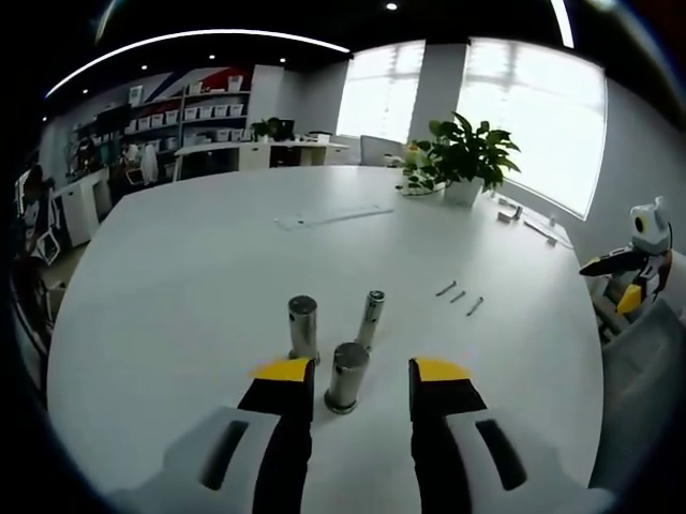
1. What is the depth value of the surface at x=471, y=149 in mm?
I'd say 694 mm.
2. Check whether the distance from the camera to the surface at x=214, y=315 exceeds 100 mm.
yes
3. How much distance separates the camera from the surface at x=399, y=344 in mm?
I'd say 207 mm.
4. Work out whether the surface at x=204, y=185 or the surface at x=531, y=271 is the more distant one.
It would be the surface at x=204, y=185.
5. Can you tell how far the surface at x=548, y=202 is from the camera in mm?
Around 1638 mm.
6. How far off is the surface at x=464, y=290 from whoever took this picture in mm?
Looks like 302 mm.
7. Length of the straight line joining the surface at x=214, y=315 and the surface at x=204, y=185 in mm?
Roughly 592 mm.
8. Q: distance between the surface at x=531, y=271 and the surface at x=399, y=344 in mm?
Straight line: 411 mm.
